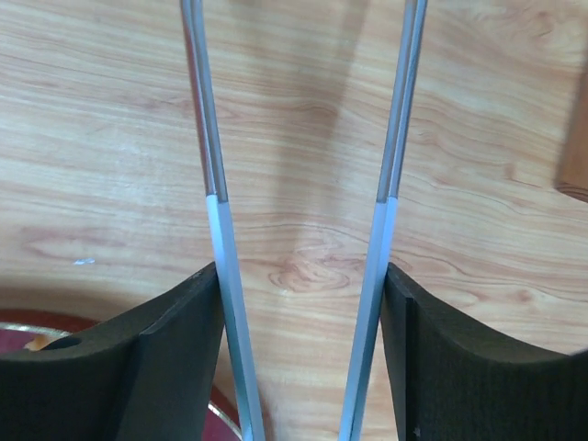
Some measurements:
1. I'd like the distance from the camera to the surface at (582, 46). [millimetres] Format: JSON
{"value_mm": 194}
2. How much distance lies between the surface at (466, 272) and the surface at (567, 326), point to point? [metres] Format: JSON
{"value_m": 0.089}
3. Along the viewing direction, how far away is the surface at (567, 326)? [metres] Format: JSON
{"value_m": 0.250}
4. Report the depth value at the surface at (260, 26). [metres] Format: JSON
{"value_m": 0.184}
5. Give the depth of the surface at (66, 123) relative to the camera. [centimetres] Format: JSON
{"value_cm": 19.3}
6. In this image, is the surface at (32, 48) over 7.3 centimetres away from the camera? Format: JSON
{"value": true}
